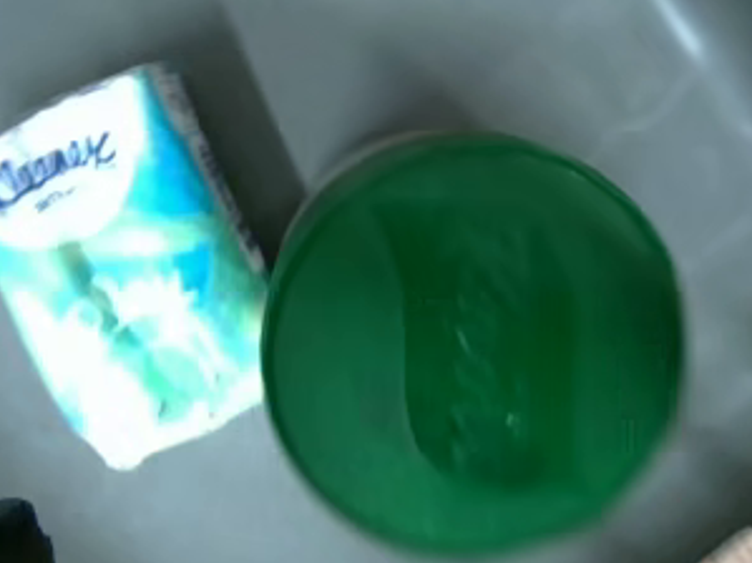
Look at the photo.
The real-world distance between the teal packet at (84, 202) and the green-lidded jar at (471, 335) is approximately 9.1 centimeters.
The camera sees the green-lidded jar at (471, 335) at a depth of 12.0 centimeters.
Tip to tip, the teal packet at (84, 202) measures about 7.5 centimeters.
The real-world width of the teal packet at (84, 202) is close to 5.1 centimeters.
